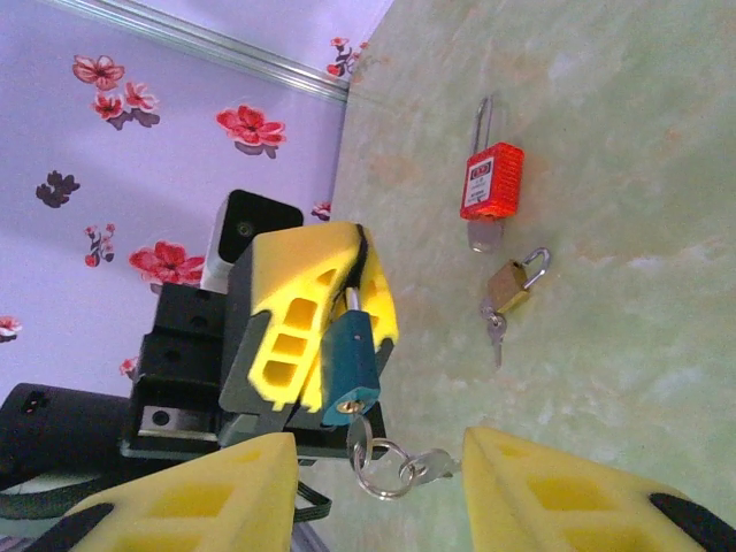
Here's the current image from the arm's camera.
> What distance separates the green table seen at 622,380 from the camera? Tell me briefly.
Approximately 20 centimetres.
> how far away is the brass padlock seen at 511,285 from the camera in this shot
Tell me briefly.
27 centimetres, roughly.
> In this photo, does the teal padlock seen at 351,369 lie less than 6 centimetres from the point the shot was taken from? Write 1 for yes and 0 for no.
0
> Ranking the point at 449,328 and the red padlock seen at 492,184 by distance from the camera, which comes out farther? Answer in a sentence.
The point at 449,328 is the more distant one.
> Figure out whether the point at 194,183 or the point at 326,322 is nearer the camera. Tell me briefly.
The point at 326,322, by the look of it.
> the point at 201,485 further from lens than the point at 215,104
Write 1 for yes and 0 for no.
0
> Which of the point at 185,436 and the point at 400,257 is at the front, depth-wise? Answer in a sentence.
The nearer one is the point at 185,436.
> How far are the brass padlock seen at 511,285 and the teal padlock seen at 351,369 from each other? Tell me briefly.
Around 18 centimetres.
